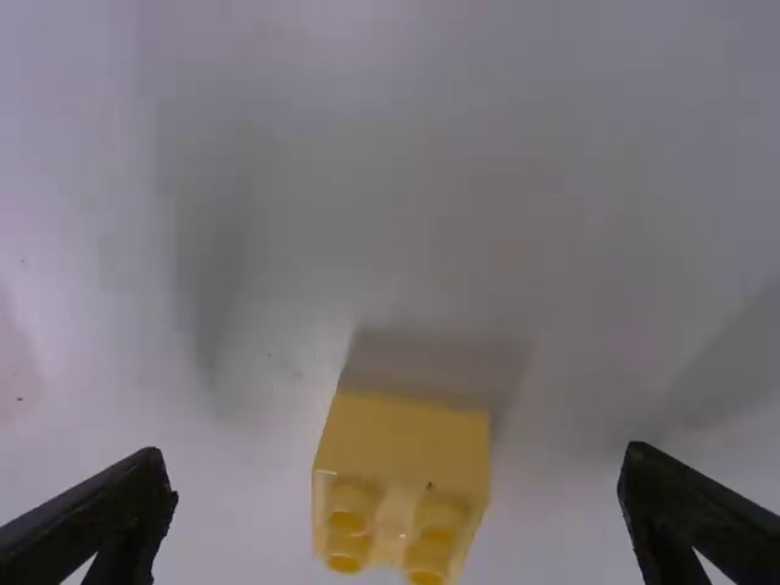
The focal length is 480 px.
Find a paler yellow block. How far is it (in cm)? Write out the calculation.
Position in the image: (402, 466)
Opposite edges: (312, 475), (486, 503)
Span in the image = √((486 − 312)² + (503 − 475)²) = 176 px
Real span ≈ 3.1 cm
Depth = focal length × real span / span in the image = 480 × 3.1 / 176 = 8.5 cm
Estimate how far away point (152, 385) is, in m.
0.106
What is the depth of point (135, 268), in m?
0.087
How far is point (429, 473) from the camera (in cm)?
8.4
